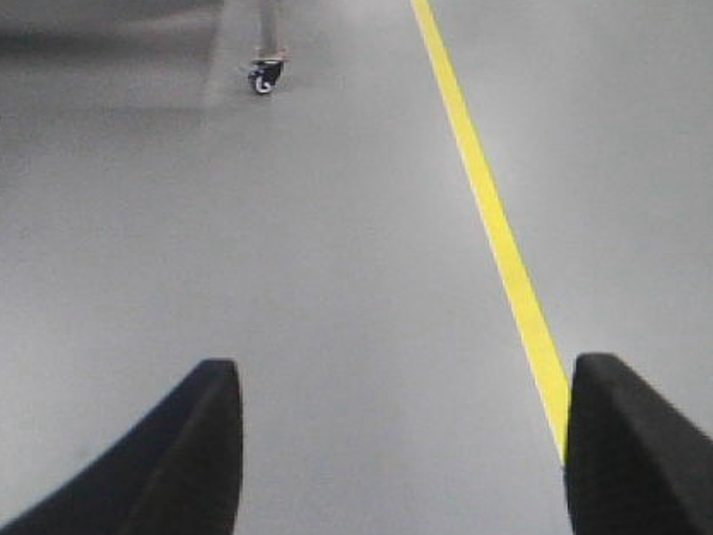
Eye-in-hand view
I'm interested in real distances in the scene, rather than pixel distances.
Between the point at (571, 50) and the point at (640, 43), the distance is 0.23m.
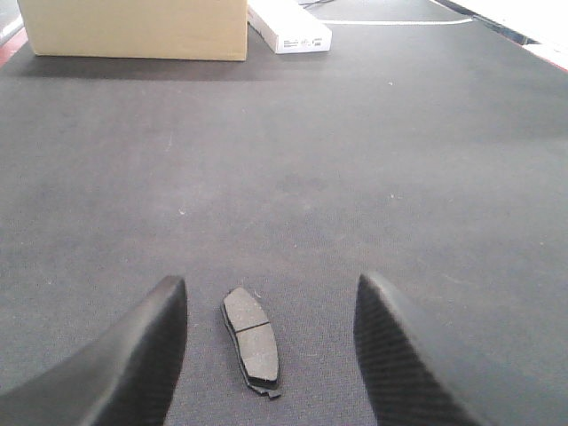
Between the point at (496, 351) and the point at (240, 46), the distance is 0.79m.
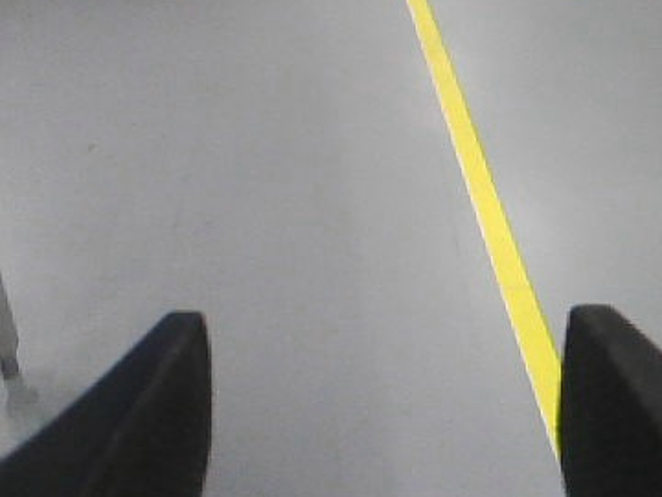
Between the point at (466, 229) and the point at (484, 280), the distance is 0.14m.
